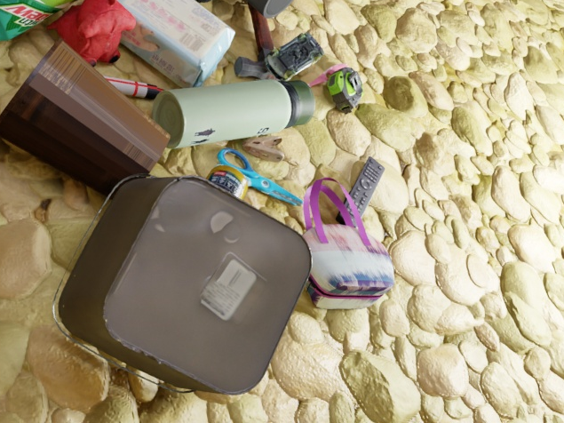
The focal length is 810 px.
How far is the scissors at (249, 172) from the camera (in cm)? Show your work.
Edges: (219, 151), (300, 205)
Physical span across the line of sight ≈ 12.9 cm
Apparent span = √((300 - 219)² + (205 - 151)²) = 97 px
Distance from the camera = focal length · physical span / apparent span = 810 · 12.9 / 97 = 107.7 cm
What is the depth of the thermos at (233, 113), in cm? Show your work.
Edges: (153, 121), (314, 98)
Physical span across the line of sight ≈ 21.8 cm
Apparent span = √((314 - 153)² + (121 - 98)²) = 163 px
Distance from the camera = focal length · physical span / apparent span = 810 · 21.8 / 163 = 108.3 cm
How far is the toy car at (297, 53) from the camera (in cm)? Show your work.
Edges: (270, 72), (316, 40)
Physical span across the line of sight ≈ 8.2 cm
Apparent span = √((316 - 270)² + (72 - 40)²) = 56 px
Distance from the camera = focal length · physical span / apparent span = 810 · 8.2 / 56 = 118.6 cm
